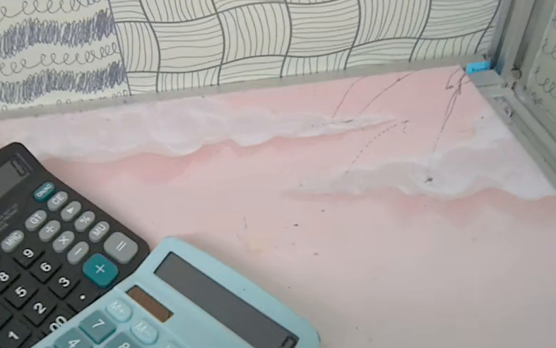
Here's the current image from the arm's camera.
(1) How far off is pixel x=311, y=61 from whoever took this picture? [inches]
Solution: Approximately 20.5 inches.
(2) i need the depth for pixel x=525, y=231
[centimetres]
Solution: Maybe 36.5 centimetres.
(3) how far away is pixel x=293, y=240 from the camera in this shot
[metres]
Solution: That's 0.355 metres.
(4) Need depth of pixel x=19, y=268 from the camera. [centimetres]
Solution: Depth: 29.5 centimetres.
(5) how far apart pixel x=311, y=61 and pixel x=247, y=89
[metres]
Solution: 0.074 metres
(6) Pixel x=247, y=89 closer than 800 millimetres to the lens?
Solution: yes
